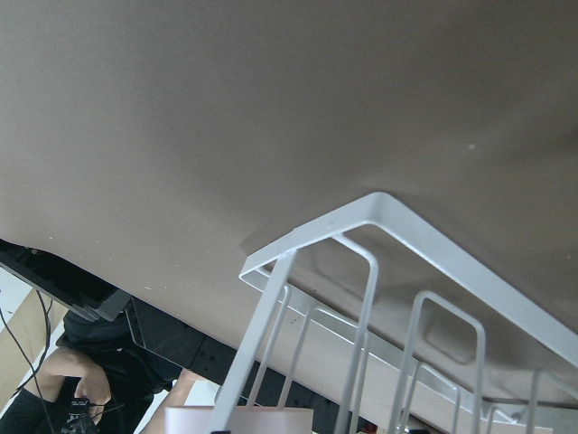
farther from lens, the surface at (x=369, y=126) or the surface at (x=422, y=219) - The surface at (x=422, y=219)
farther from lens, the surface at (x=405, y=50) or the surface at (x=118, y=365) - The surface at (x=118, y=365)
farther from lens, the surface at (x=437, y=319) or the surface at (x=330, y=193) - The surface at (x=437, y=319)
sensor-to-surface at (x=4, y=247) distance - 488 mm
